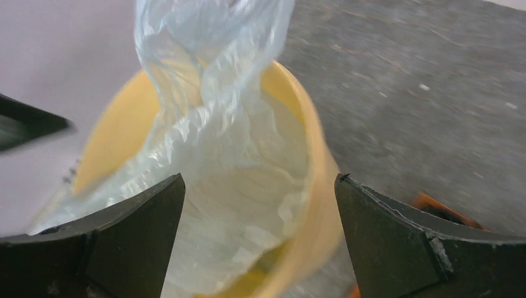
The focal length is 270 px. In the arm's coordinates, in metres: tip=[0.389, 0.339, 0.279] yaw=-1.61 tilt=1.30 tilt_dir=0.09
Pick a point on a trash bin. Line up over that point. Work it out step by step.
Trash bin: at (123, 126)
Where the gripper would land: (339, 226)
Error right in the picture: about -0.184 m
Error up in the picture: about 0.091 m
Picture right, in the arm's axes = (cos(yaw), sin(yaw)) = (cos(-1.61), sin(-1.61)) = (-0.039, -0.999)
Picture up, in the arm's axes = (-sin(yaw), cos(yaw)) = (0.999, -0.039)
Move = error right * picture right + error up * picture up = -0.184 * (-0.039, -0.999) + 0.091 * (0.999, -0.039) = (0.098, 0.180) m
Target = tip + move = (0.389, 0.339) + (0.098, 0.180) = (0.487, 0.519) m
Distance to move = sqrt(0.098^2 + 0.180^2) = 0.205 m
Lined up already (within 0.02 m)? 0.205 >= 0.02, so no
